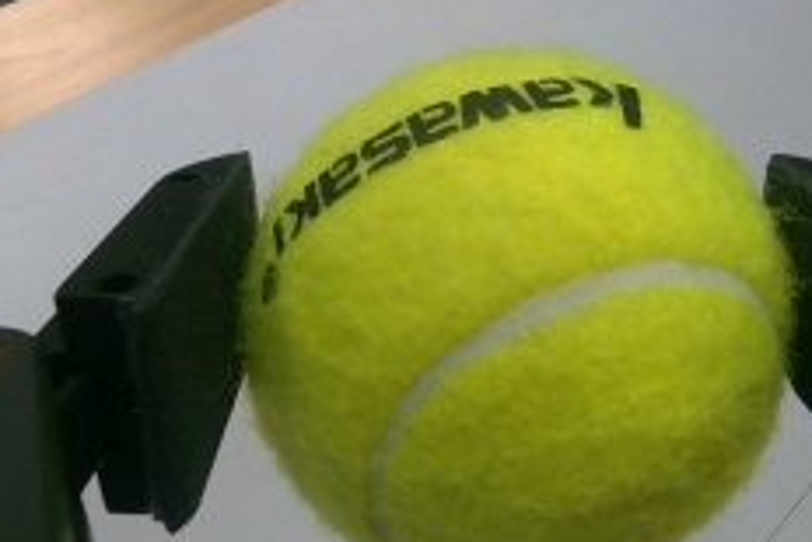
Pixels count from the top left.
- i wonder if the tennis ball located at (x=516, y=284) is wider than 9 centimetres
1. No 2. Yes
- 1.
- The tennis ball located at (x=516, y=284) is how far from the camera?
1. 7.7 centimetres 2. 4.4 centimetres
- 1.
